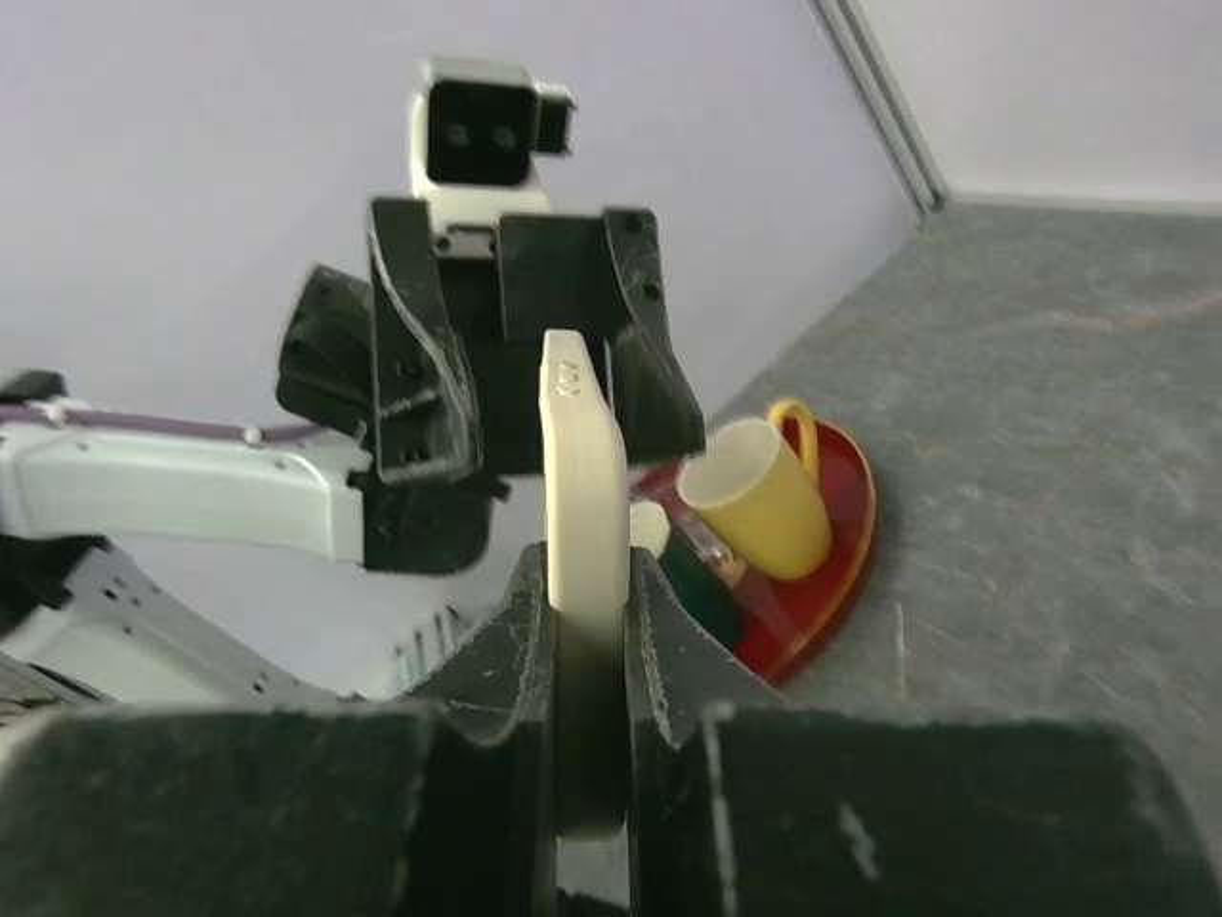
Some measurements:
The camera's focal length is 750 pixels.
<question>Can you estimate how wide the yellow mug at column 753, row 488 actually is? Reply in plain English.</question>
<answer>About 113mm across.</answer>
<question>Which is closer: the red tray at column 799, row 616, the cream-cased phone at column 583, row 440? Reply in plain English.</question>
<answer>The cream-cased phone, I think.</answer>
